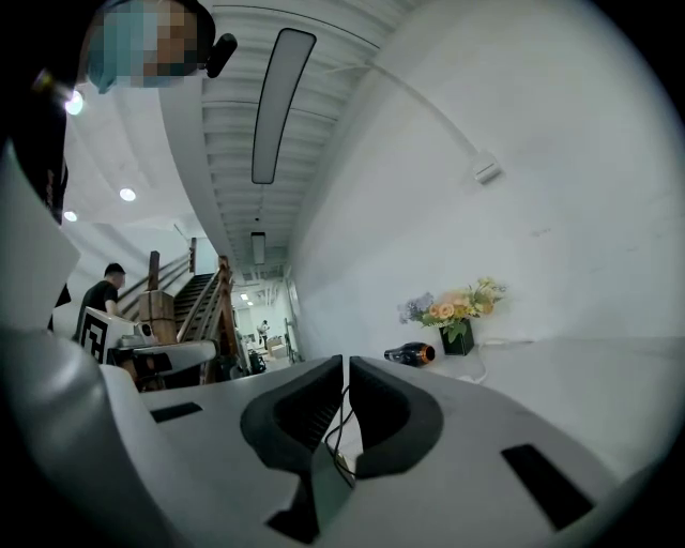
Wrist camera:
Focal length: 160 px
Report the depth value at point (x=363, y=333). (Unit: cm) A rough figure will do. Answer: I'd estimate 123 cm.
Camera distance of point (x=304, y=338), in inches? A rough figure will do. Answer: About 126 in from the camera.
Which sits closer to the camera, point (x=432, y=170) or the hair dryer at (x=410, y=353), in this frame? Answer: The closer one is the hair dryer at (x=410, y=353).
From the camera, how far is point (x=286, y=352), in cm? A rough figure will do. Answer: Somewhere near 449 cm.
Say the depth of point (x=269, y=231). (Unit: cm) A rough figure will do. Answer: The depth is 287 cm.
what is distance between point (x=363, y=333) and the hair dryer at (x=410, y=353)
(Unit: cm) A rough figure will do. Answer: Estimated: 75 cm.
